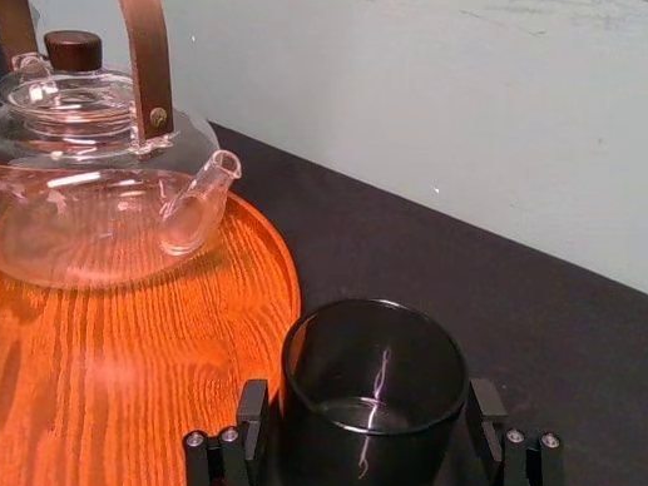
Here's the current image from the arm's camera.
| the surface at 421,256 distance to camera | 0.35 m |
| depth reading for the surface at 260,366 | 0.25 m |
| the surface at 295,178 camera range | 0.44 m |
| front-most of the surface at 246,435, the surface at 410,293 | The surface at 246,435 |
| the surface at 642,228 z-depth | 0.32 m |
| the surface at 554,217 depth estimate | 0.35 m |
